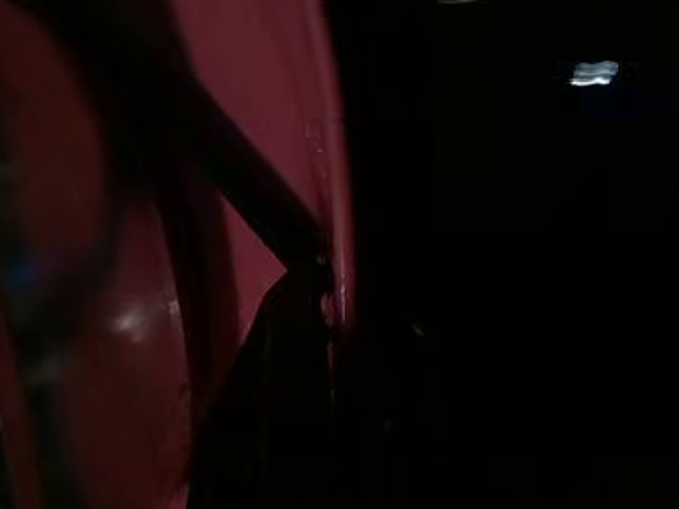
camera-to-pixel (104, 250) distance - 12.4 centimeters
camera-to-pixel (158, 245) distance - 13.8 centimeters
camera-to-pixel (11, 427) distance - 10.1 centimeters
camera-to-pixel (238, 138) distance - 13.6 centimeters
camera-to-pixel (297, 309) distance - 9.1 centimeters
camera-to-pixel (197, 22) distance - 14.1 centimeters
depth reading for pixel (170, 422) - 14.4 centimeters
